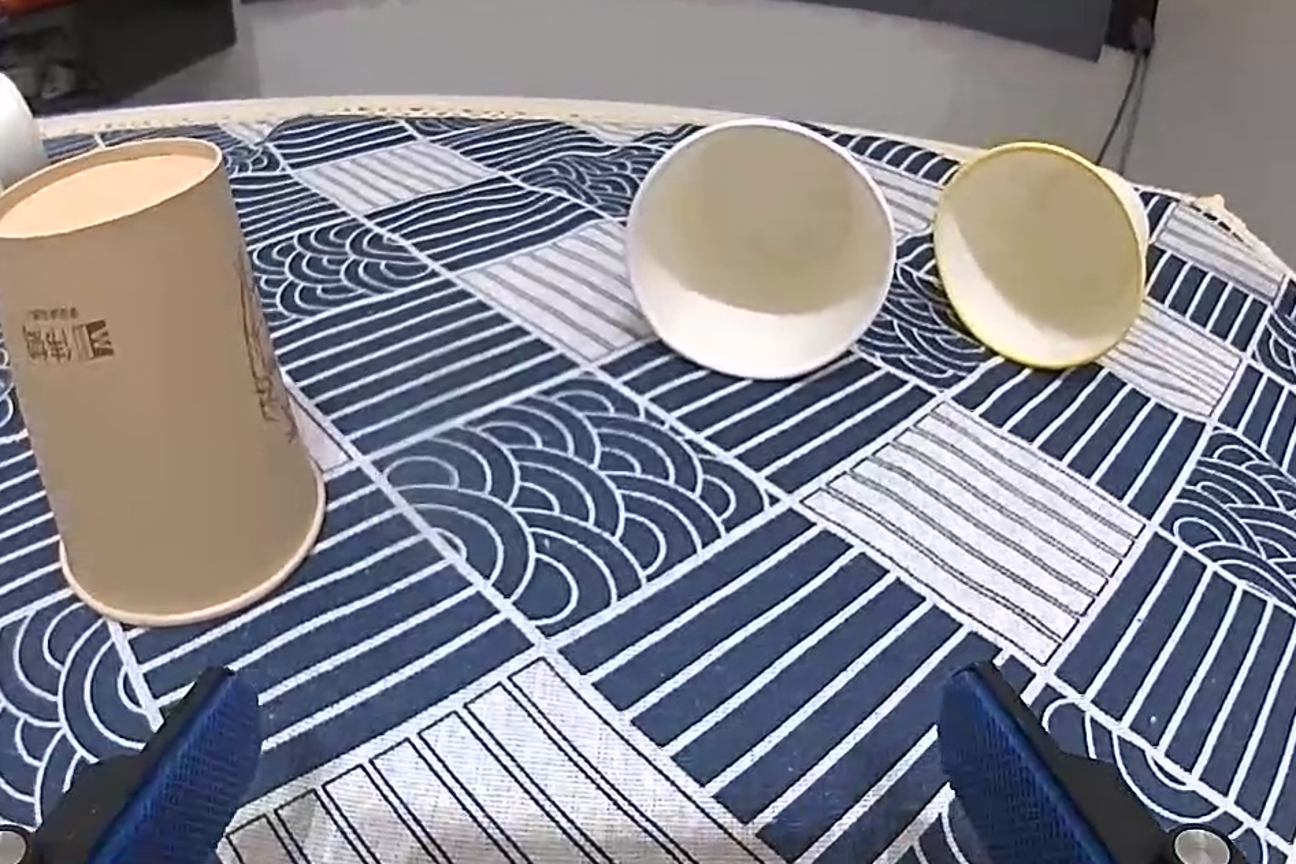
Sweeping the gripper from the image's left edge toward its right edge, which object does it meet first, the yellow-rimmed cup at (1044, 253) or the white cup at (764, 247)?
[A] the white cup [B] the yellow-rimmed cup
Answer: A
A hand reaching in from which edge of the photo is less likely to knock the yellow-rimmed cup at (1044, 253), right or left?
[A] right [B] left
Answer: B
